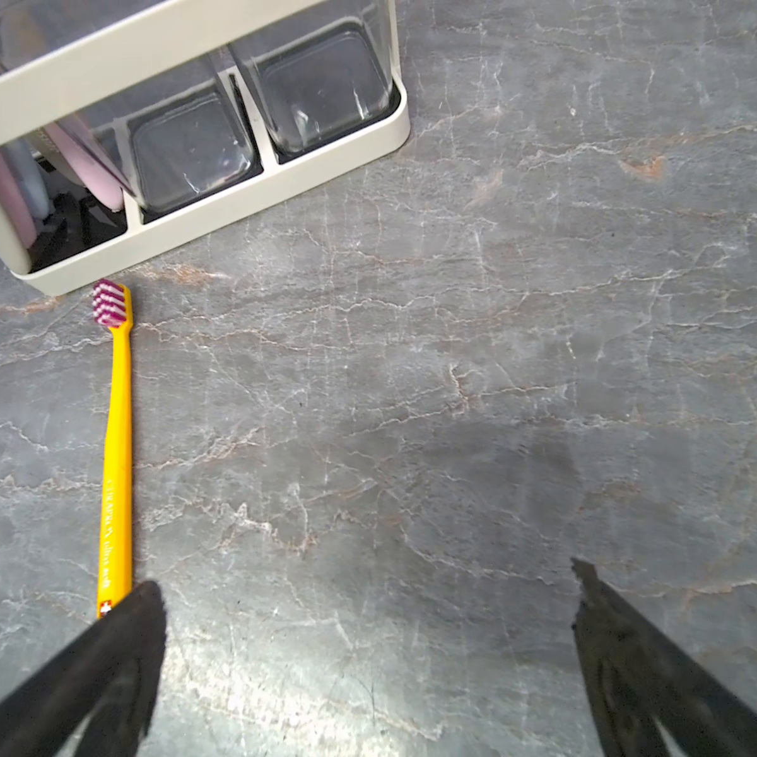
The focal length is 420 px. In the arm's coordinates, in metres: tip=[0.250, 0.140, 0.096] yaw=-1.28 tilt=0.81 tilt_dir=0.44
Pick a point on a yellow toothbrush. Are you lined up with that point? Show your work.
Yellow toothbrush: pixel (119, 446)
Going straight down, the gripper lands at: (400, 572)
Gap right in the picture ≈ -0.133 m
Gap up in the picture ≈ 0.048 m
Picture right, in the arm's axes = (cos(yaw), sin(yaw)) = (cos(-1.28), sin(-1.28)) = (0.287, -0.958)
Picture up, in the arm's axes = (-sin(yaw), cos(yaw)) = (0.958, 0.287)
Move = gap right * picture right + gap up * picture up = -0.133 * (0.287, -0.958) + 0.048 * (0.958, 0.287) = (0.008, 0.141) m
Target = tip + move = (0.250, 0.140) + (0.008, 0.141) = (0.258, 0.281) m
Distance to move = sqrt(0.008^2 + 0.141^2) = 0.141 m
Lined up (within 0.02 m)? 0.141 >= 0.02, so no
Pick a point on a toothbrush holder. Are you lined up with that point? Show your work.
Toothbrush holder: pixel (218, 216)
Going straight down, the gripper lands at: (400, 572)
Gap right in the picture ≈ -0.095 m
Gap up in the picture ≈ 0.163 m
Picture right, in the arm's axes = (cos(yaw), sin(yaw)) = (cos(-1.28), sin(-1.28)) = (0.287, -0.958)
Picture up, in the arm's axes = (-sin(yaw), cos(yaw)) = (0.958, 0.287)
Move = gap right * picture right + gap up * picture up = -0.095 * (0.287, -0.958) + 0.163 * (0.958, 0.287) = (0.129, 0.138) m
Target = tip + move = (0.250, 0.140) + (0.129, 0.138) = (0.379, 0.278) m
Distance to move = sqrt(0.129^2 + 0.138^2) = 0.189 m
Lined up (within 0.02 m)? 0.189 >= 0.02, so no
